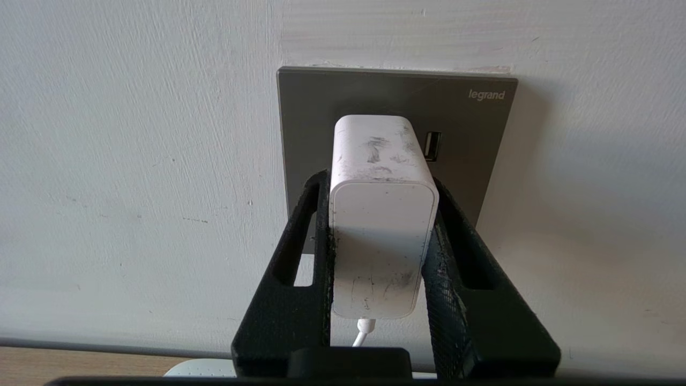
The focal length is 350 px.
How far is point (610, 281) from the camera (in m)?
0.20
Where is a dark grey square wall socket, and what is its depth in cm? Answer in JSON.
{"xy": [453, 106], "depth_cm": 13.6}
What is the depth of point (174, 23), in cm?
13.3
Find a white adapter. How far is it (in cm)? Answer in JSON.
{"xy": [384, 193], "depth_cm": 9.3}
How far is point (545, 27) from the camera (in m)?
0.13
